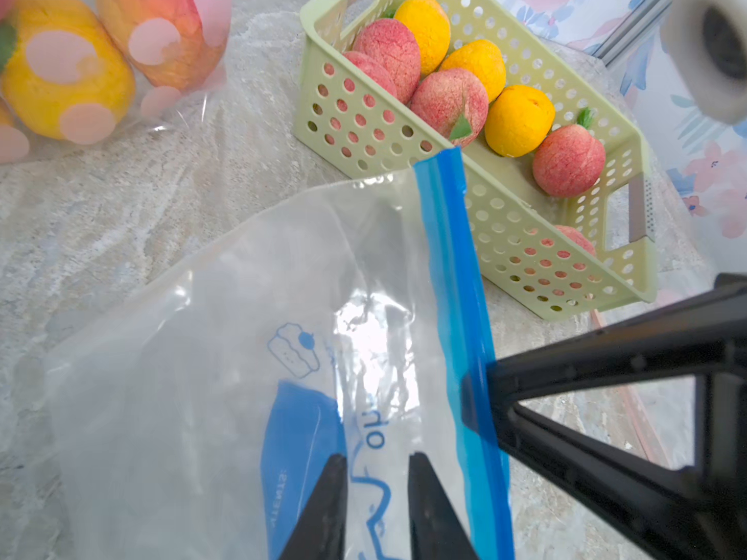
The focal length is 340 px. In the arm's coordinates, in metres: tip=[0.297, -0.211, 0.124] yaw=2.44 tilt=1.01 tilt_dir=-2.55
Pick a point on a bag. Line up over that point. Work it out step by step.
Bag: pixel (190, 456)
Going straight down, the gripper lands at: (297, 465)
Error right in the image ≈ -0.052 m
Error up in the image ≈ 0.003 m
Image right, in the arm's axes = (cos(yaw), sin(yaw)) = (cos(2.44), sin(2.44)) = (-0.764, 0.645)
Image up, in the arm's axes = (-sin(yaw), cos(yaw)) = (-0.645, -0.764)
Move = error right × image right + error up × image up = -0.052 × (-0.764, 0.645) + 0.003 × (-0.645, -0.764) = (0.038, -0.036) m
Target = tip + move = (0.297, -0.211) + (0.038, -0.036) = (0.335, -0.247) m
Length of the move = √(0.038² + (-0.036)²) = 0.052 m
Lined up to begin with (within 0.02 m)? 0.052 ≥ 0.02, so no
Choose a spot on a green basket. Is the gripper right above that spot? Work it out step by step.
Green basket: pixel (357, 127)
Going straight down, the gripper lands at: (297, 465)
Error right in the image ≈ 0.008 m
Error up in the image ≈ 0.189 m
Image right, in the arm's axes = (cos(yaw), sin(yaw)) = (cos(2.44), sin(2.44)) = (-0.764, 0.645)
Image up, in the arm's axes = (-sin(yaw), cos(yaw)) = (-0.645, -0.764)
Move = error right × image right + error up × image up = 0.008 × (-0.764, 0.645) + 0.189 × (-0.645, -0.764) = (-0.128, -0.139) m
Target = tip + move = (0.297, -0.211) + (-0.128, -0.139) = (0.169, -0.350) m
Length of the move = √((-0.128)² + (-0.139)²) = 0.189 m
Lined up (within 0.02 m)? 0.189 ≥ 0.02, so no
